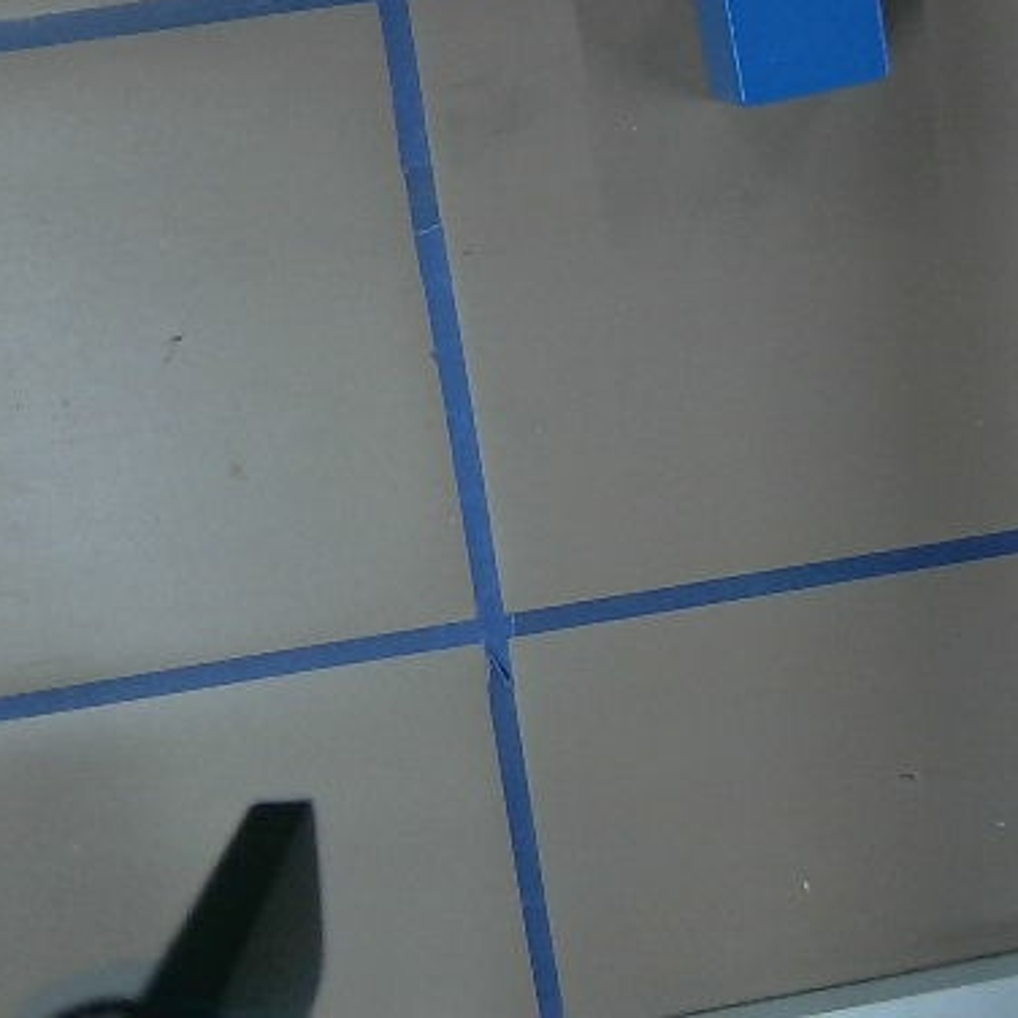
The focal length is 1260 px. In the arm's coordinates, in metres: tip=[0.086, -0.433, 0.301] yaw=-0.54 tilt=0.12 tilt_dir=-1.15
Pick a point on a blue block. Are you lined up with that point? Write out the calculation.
Blue block: at (789, 4)
Spot straight below the gripper: (554, 386)
Offset right in the image ≈ 0.074 m
Offset up in the image ≈ 0.129 m
Image right, in the arm's axes = (cos(yaw), sin(yaw)) = (cos(-0.54), sin(-0.54)) = (0.858, -0.514)
Image up, in the arm's axes = (-sin(yaw), cos(yaw)) = (0.514, 0.858)
Move = offset right × image right + offset up × image up = 0.074 × (0.858, -0.514) + 0.129 × (0.514, 0.858) = (0.130, 0.073) m
New position = tip + move = (0.086, -0.433) + (0.130, 0.073) = (0.216, -0.360) m
Length of the move = √(0.130² + 0.073²) = 0.149 m
Lined up (within 0.02 m)? 0.149 ≥ 0.02, so no
